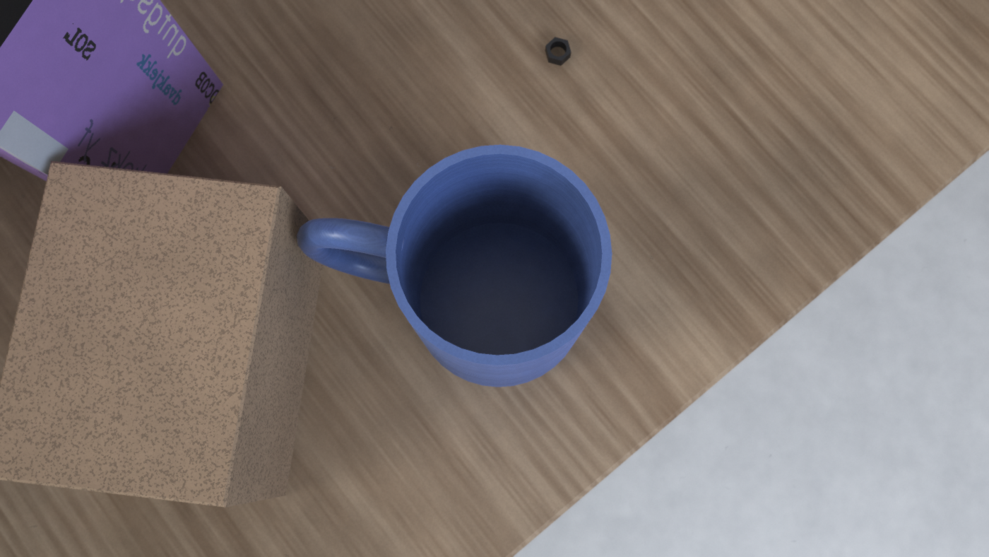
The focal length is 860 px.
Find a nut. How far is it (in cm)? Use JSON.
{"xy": [559, 44], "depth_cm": 36.2}
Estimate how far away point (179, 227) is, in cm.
27.2
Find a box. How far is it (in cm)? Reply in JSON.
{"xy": [159, 338], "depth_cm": 26.5}
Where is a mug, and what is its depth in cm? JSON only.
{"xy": [484, 261], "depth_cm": 34.2}
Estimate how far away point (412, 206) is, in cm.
26.8
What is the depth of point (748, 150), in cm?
35.5
